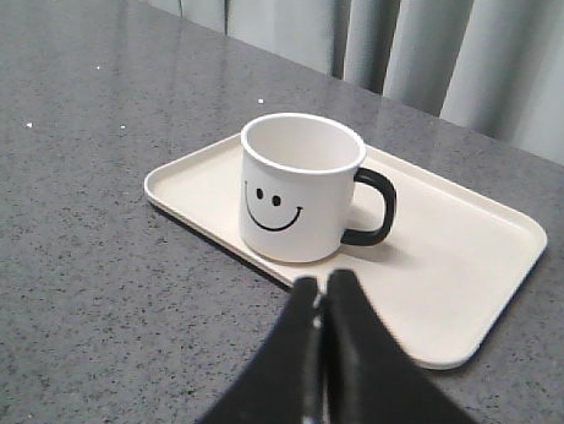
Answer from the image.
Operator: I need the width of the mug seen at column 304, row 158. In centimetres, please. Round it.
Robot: 11 cm
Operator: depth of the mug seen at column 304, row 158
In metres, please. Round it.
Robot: 0.50 m
